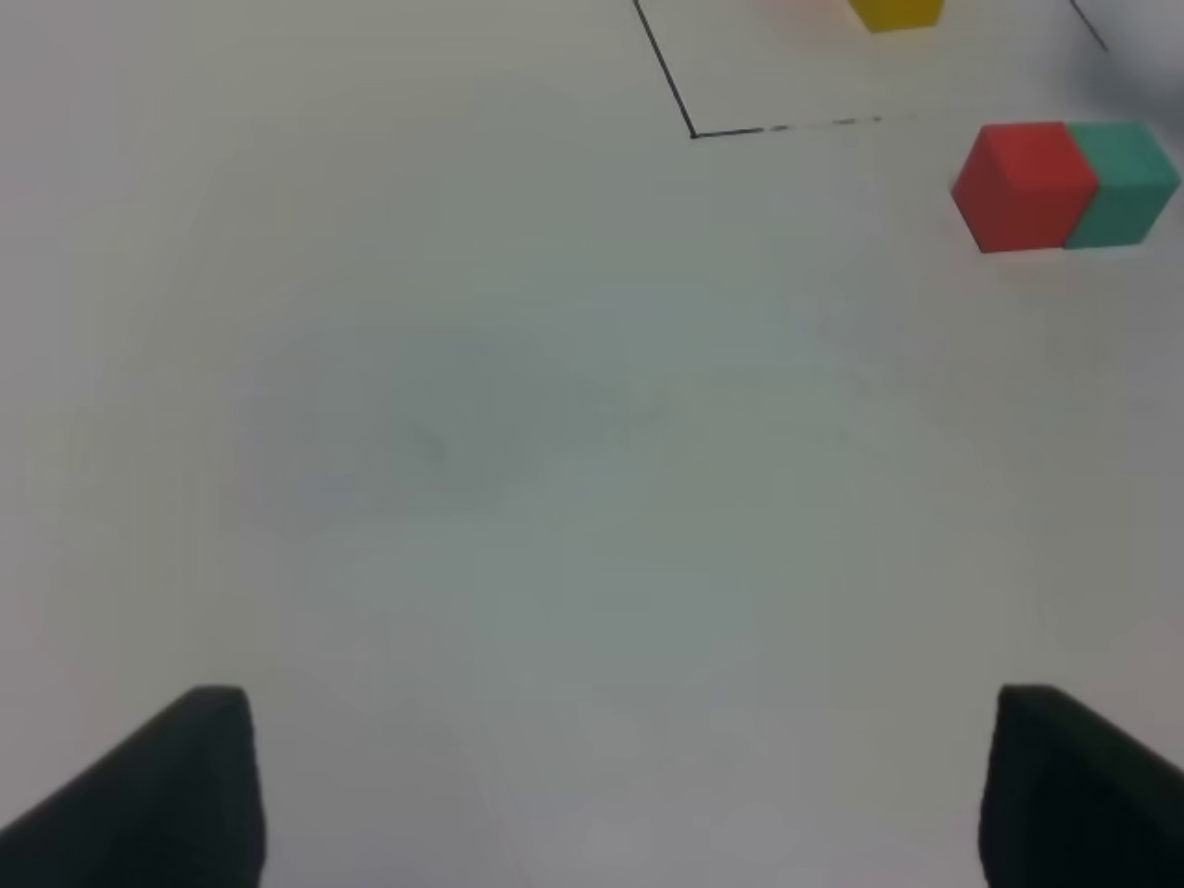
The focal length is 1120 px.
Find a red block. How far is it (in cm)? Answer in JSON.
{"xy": [1025, 189], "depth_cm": 45.4}
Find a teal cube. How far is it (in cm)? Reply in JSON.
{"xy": [1136, 174], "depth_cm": 46.0}
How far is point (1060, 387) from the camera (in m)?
0.439
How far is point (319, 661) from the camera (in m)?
0.354
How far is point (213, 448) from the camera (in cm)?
39.7
